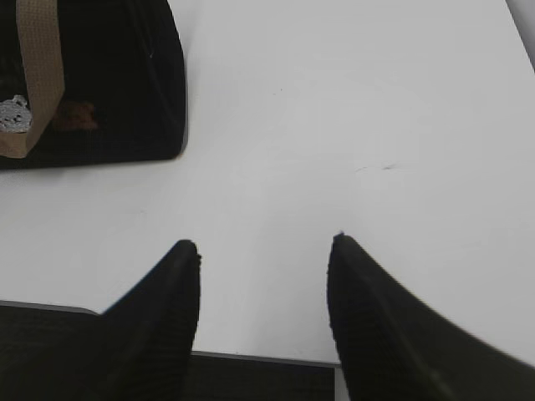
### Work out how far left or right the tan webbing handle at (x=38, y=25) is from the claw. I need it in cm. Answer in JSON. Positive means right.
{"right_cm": -14.6}

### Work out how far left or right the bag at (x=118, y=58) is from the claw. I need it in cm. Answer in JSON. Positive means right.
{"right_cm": -10.6}

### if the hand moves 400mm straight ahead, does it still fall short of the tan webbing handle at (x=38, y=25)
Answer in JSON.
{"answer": false}

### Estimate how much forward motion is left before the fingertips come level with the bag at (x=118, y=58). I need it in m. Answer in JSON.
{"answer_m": 0.225}

